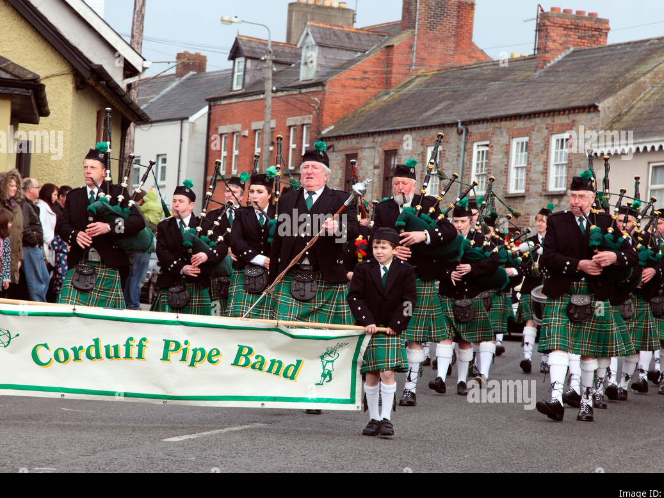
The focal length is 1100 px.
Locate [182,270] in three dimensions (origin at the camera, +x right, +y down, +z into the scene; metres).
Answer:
(-1.45, 0.21, 10.55)

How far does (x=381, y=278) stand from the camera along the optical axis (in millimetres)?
8304

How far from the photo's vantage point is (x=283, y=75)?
45583 mm

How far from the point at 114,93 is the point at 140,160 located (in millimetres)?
29462

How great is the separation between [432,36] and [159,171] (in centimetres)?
1377

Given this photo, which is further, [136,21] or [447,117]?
[447,117]

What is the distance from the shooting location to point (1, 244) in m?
11.8

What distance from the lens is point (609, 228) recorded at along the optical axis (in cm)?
948

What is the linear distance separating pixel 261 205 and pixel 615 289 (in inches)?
133

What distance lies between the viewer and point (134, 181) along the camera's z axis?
4981 centimetres

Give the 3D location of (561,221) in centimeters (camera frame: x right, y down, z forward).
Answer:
(199, -24, 952)

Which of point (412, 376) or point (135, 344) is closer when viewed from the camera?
point (135, 344)

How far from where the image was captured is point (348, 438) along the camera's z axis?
782cm

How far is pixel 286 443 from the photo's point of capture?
24.4 feet

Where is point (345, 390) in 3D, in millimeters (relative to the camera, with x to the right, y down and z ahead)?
(99, 1045, 8098)

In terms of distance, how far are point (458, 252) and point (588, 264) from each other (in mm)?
1468

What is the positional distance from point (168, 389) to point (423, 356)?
10.0 ft

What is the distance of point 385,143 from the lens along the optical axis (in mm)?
38691

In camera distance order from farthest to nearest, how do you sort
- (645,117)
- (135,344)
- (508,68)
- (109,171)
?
(508,68) → (645,117) → (109,171) → (135,344)

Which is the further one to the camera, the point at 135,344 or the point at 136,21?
the point at 136,21

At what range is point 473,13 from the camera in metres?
43.0

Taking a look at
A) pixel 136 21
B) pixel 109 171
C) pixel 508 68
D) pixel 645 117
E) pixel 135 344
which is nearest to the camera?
pixel 135 344

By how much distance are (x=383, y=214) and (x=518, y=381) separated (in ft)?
11.8
